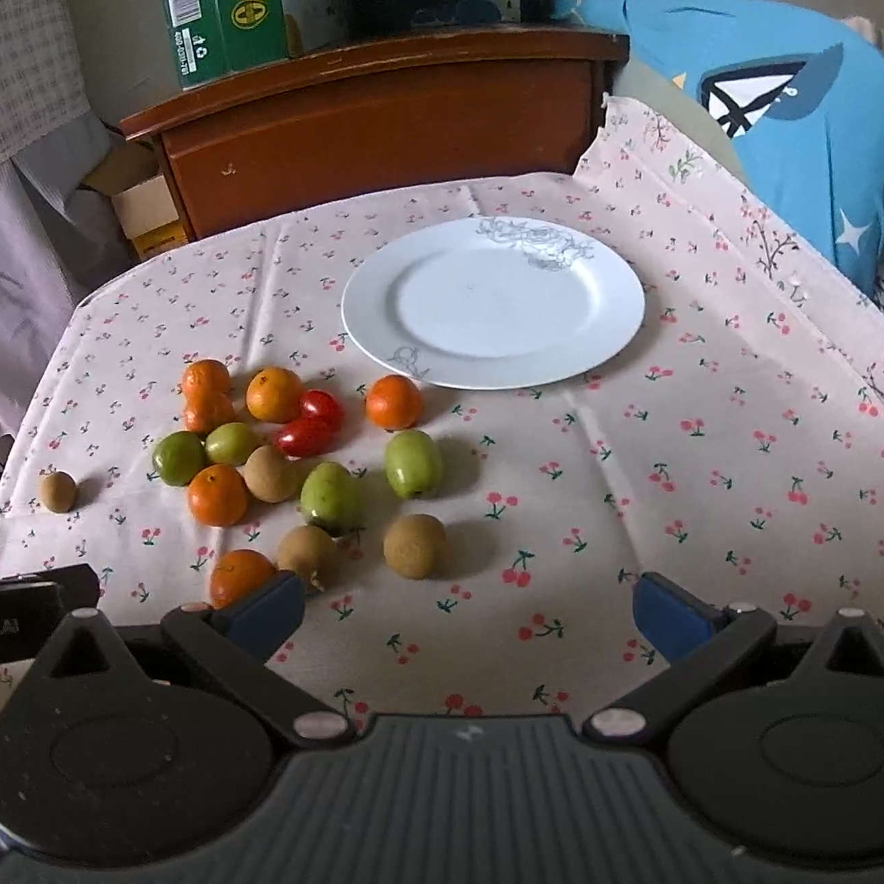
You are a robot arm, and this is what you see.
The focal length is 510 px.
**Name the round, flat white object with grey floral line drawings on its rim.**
A plate

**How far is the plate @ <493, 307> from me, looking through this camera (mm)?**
Roughly 326 mm

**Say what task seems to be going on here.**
Probably picking up or sorting fruit, perhaps onto the plate

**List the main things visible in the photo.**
Fruits, small tomatoes, white plate, patterned tablecloth, wooden furniture, green box, blue fabric, gripper

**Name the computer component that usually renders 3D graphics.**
The GPU (graphics processing unit)

